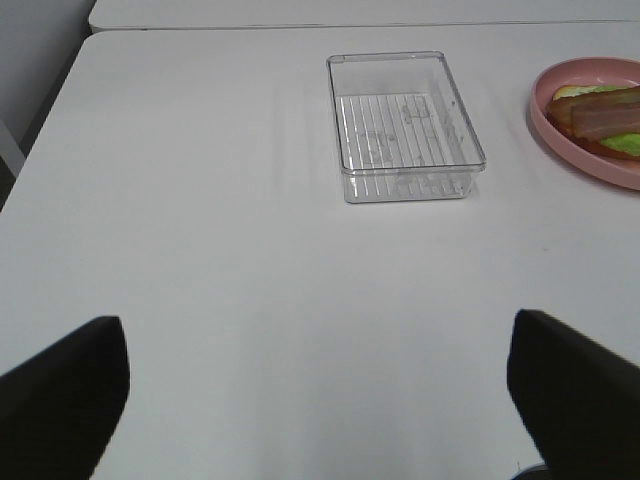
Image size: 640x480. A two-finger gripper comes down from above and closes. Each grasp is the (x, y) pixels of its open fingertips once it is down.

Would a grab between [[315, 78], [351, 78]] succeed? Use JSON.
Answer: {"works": false, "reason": "finger_hits_object"}

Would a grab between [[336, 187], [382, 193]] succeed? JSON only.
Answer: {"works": false, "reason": "finger_hits_object"}

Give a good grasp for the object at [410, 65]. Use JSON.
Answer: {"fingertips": [[425, 115], [474, 117]]}

